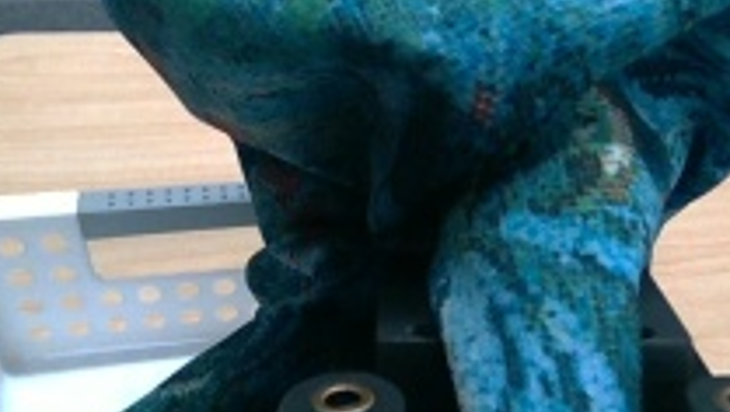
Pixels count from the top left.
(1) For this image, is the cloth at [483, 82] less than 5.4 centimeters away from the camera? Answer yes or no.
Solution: No.
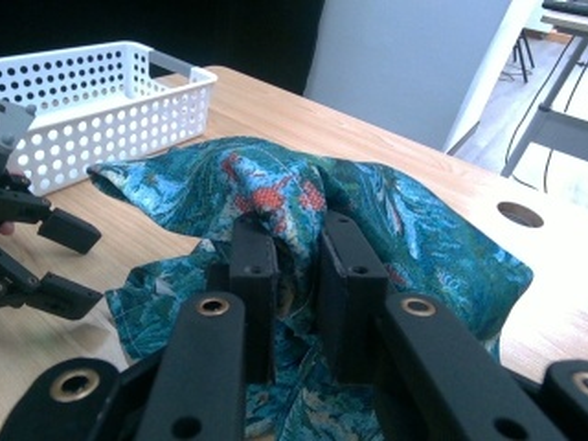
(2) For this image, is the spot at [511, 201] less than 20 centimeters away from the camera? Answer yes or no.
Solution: No.
